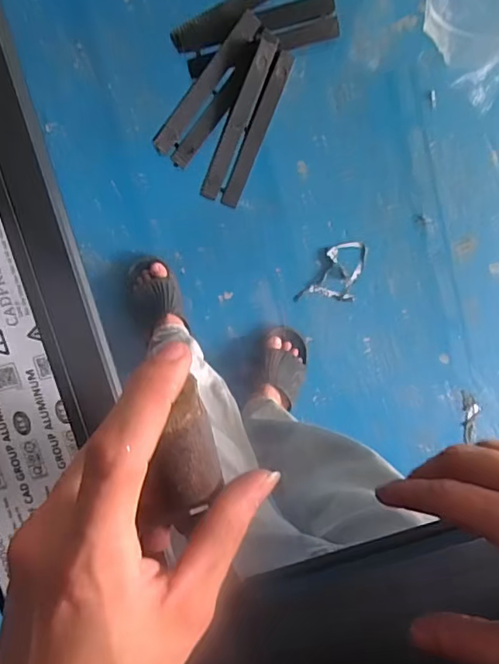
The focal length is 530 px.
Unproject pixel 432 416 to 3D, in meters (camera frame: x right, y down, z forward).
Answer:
(0.427, 0.198, 1.240)

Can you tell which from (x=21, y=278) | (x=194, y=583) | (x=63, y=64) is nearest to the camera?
(x=194, y=583)

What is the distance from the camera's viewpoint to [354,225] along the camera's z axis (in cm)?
116.8

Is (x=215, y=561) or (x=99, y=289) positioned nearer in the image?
(x=215, y=561)

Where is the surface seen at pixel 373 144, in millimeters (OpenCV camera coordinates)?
(267, -404, 1143)

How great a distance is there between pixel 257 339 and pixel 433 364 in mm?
407

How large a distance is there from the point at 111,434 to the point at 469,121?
118.6 centimetres

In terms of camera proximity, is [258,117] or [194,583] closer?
[194,583]

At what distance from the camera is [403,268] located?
47.17 inches

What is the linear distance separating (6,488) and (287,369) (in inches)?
35.69

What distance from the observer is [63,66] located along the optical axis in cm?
109.3

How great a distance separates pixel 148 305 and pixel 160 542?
882 mm

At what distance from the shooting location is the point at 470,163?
1152 millimetres

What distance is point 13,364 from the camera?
26.5 cm

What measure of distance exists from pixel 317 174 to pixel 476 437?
2.346 feet

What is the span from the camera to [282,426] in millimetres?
896

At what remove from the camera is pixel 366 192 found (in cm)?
115.8

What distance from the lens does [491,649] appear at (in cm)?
22.5

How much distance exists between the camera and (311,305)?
1.18 m

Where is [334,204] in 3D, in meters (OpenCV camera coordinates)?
(0.184, -0.276, 1.154)

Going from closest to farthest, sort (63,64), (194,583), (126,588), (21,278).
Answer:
(126,588) < (194,583) < (21,278) < (63,64)

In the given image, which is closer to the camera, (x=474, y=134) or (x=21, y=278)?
(x=21, y=278)

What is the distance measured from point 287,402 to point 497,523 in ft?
3.04
